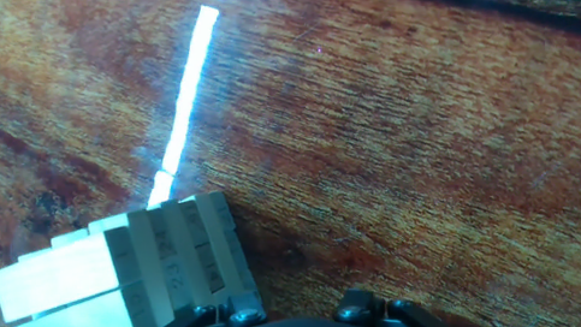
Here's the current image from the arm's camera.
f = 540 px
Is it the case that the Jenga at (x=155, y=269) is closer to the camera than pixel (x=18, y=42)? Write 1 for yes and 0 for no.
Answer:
1
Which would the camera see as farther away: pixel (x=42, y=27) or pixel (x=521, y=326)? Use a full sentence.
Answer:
Comparing pixel (x=42, y=27) with pixel (x=521, y=326), the object at greater depth is pixel (x=42, y=27).
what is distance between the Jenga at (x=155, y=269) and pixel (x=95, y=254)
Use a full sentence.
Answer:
The estimated distance from pixel (x=95, y=254) to the Jenga at (x=155, y=269) is 1.2 inches.
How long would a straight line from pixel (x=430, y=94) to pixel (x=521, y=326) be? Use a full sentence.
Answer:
The Euclidean distance from pixel (x=430, y=94) to pixel (x=521, y=326) measures 4.9 inches.
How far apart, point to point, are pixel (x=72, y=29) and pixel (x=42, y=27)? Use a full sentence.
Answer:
Pixel (x=42, y=27) lies at a distance from pixel (x=72, y=29) of about 1.1 inches.
